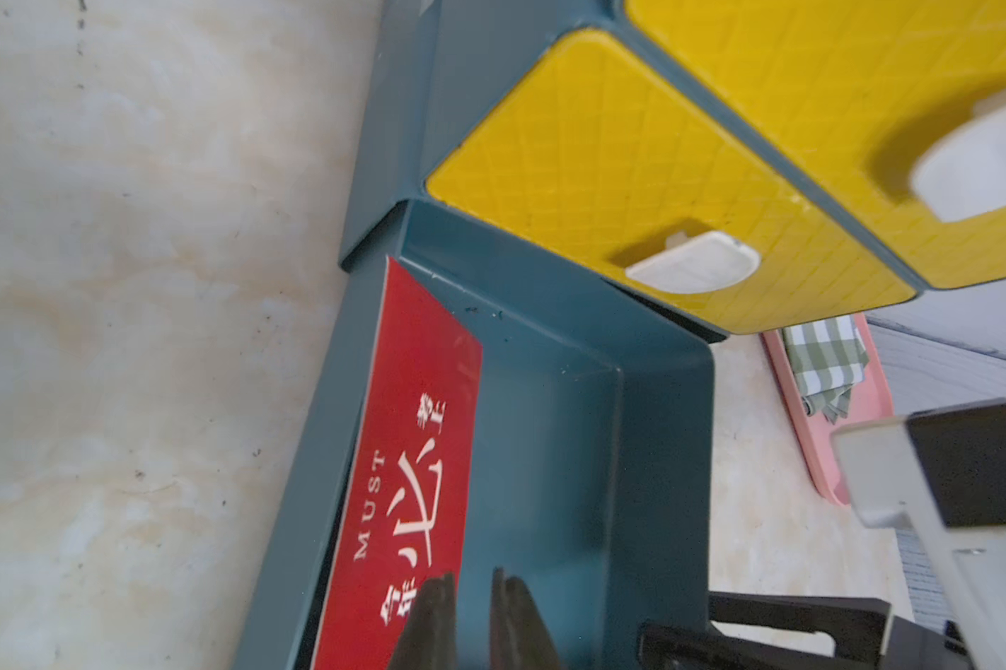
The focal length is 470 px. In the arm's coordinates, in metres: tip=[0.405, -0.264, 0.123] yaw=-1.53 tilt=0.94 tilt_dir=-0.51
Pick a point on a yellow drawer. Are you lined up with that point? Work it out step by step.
Yellow drawer: pixel (596, 165)
Going straight down, the gripper lands at: (358, 554)
Gap right in the picture ≈ 0.033 m
Gap up in the picture ≈ 0.093 m
Picture right, in the arm's axes = (cos(yaw), sin(yaw)) = (cos(-1.53), sin(-1.53)) = (0.041, -0.999)
Picture up, in the arm's axes = (-sin(yaw), cos(yaw)) = (0.999, 0.041)
Move = gap right * picture right + gap up * picture up = 0.033 * (0.041, -0.999) + 0.093 * (0.999, 0.041) = (0.094, -0.029) m
Goal = tip + move = (0.405, -0.264) + (0.094, -0.029) = (0.499, -0.293) m
Distance to move = sqrt(0.094^2 + (-0.029)^2) = 0.098 m
Lined up (within 0.02 m)? 0.098 >= 0.02, so no
